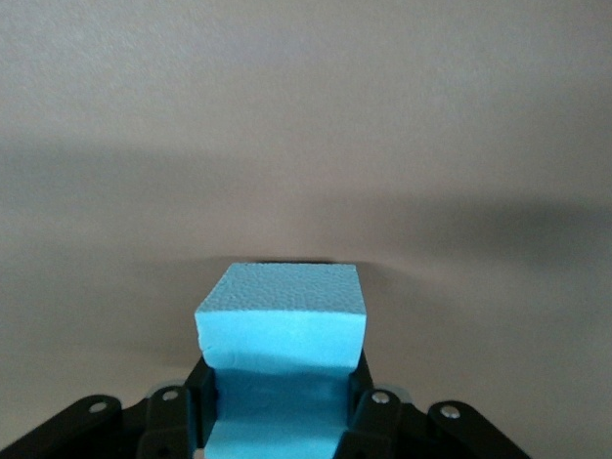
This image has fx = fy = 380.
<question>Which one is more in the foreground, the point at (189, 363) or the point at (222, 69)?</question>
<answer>the point at (222, 69)</answer>
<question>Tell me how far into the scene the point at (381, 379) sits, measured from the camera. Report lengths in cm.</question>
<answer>22 centimetres</answer>
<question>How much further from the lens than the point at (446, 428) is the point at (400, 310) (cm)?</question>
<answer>11 centimetres</answer>
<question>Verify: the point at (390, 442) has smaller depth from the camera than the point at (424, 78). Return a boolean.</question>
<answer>true</answer>
